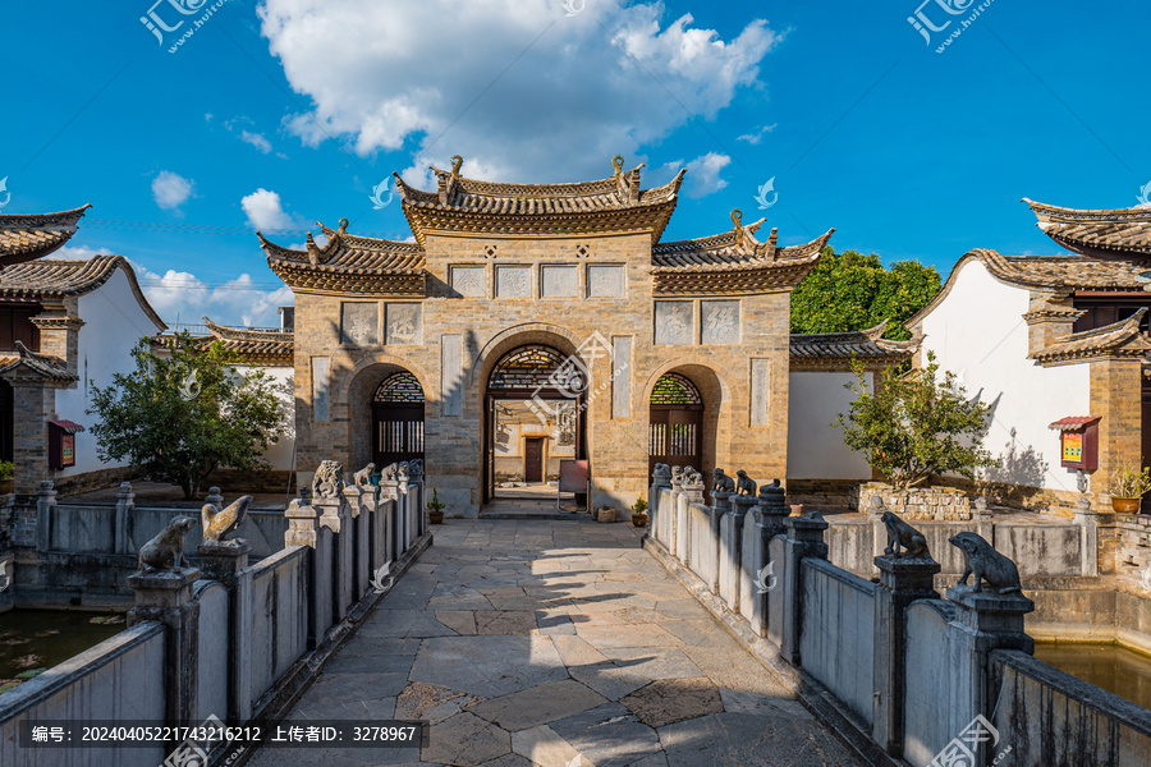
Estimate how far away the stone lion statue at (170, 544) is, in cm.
296.1
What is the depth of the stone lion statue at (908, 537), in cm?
335.4
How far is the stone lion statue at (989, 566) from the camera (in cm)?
268.2
